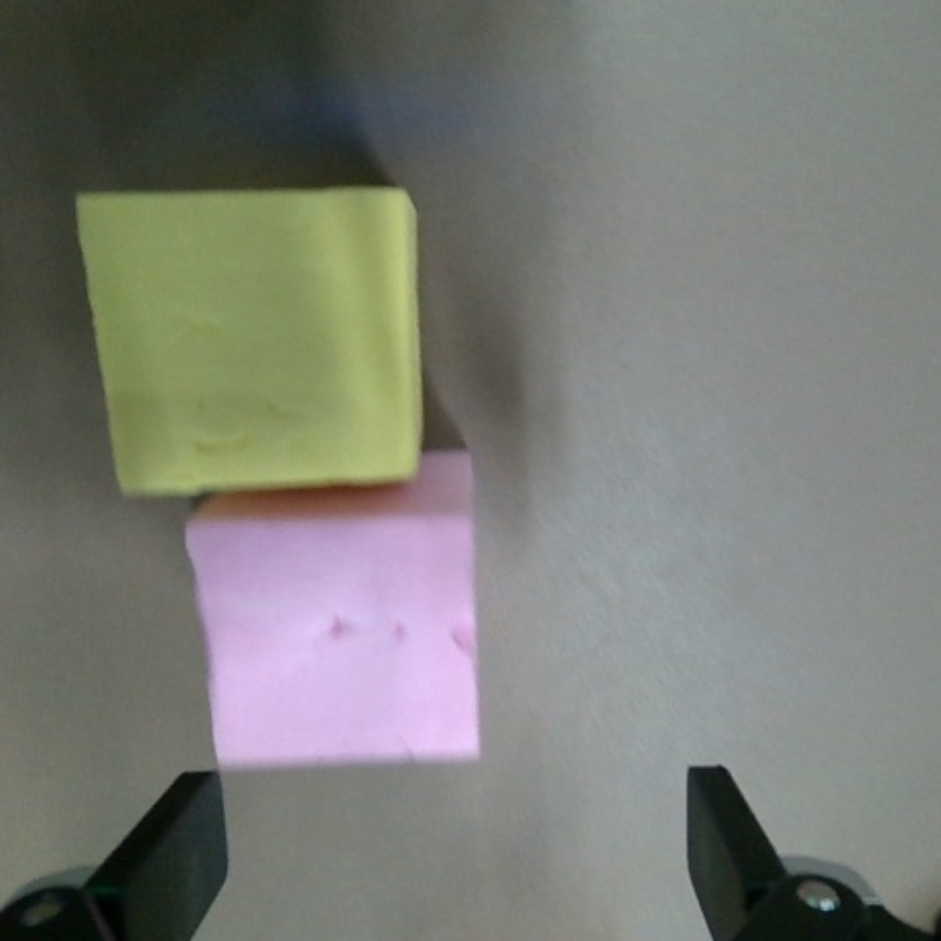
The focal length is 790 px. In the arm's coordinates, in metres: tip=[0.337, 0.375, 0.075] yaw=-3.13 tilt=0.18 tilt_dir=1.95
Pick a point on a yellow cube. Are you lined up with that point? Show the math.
Yellow cube: pixel (257, 314)
Going straight down, the gripper lands at: (456, 731)
Gap right in the picture ~ -0.036 m
Gap up in the picture ~ 0.093 m
Picture right, in the arm's axes = (cos(yaw), sin(yaw)) = (cos(-3.13), sin(-3.13)) = (-1.000, -0.012)
Picture up, in the arm's axes = (-sin(yaw), cos(yaw)) = (0.012, -1.000)
Move = gap right * picture right + gap up * picture up = -0.036 * (-1.000, -0.012) + 0.093 * (0.012, -1.000) = (0.037, -0.093) m
New position = tip + move = (0.337, 0.375) + (0.037, -0.093) = (0.374, 0.282) m
Length of the move = sqrt(0.037**2 + (-0.093)**2) = 0.100 m
Lined up (within 0.02 m)? 0.100 >= 0.02, so no
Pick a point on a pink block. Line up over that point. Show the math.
Pink block: pixel (334, 590)
Going straight down, the gripper lands at: (456, 731)
Gap right in the picture ~ -0.025 m
Gap up in the picture ~ 0.035 m
Picture right, in the arm's axes = (cos(yaw), sin(yaw)) = (cos(-3.13), sin(-3.13)) = (-1.000, -0.012)
Picture up, in the arm's axes = (-sin(yaw), cos(yaw)) = (0.012, -1.000)
Move = gap right * picture right + gap up * picture up = -0.025 * (-1.000, -0.012) + 0.035 * (0.012, -1.000) = (0.025, -0.035) m
New position = tip + move = (0.337, 0.375) + (0.025, -0.035) = (0.362, 0.340) m
Length of the move = sqrt(0.025**2 + (-0.035)**2) = 0.043 m
Lined up already (within 0.02 m)? 0.043 >= 0.02, so no
